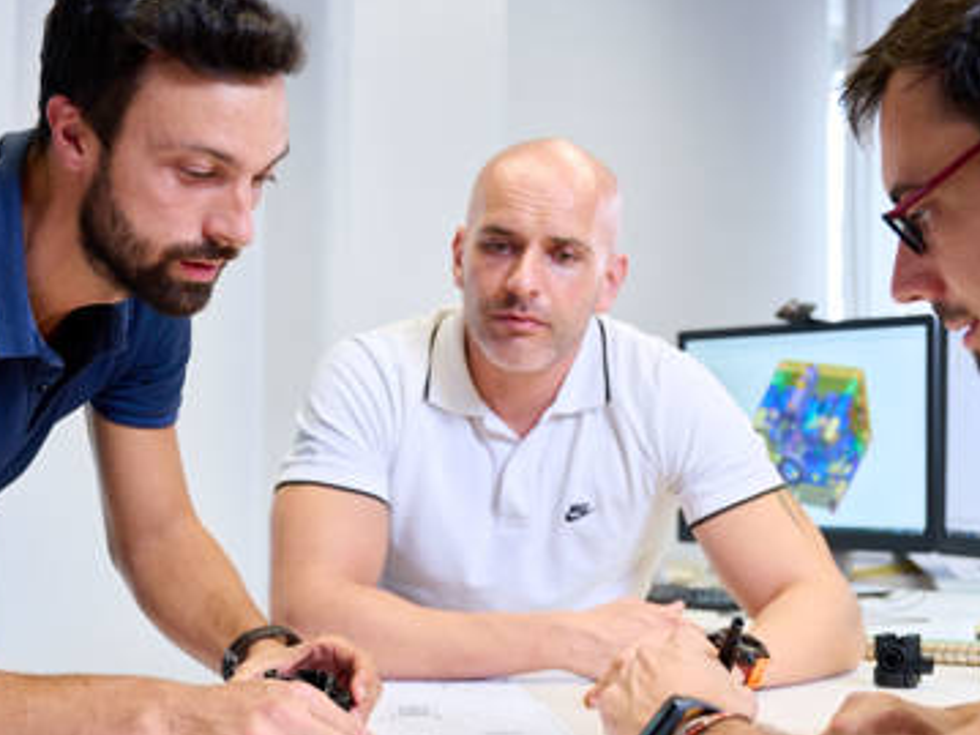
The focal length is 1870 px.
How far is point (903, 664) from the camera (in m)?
1.66
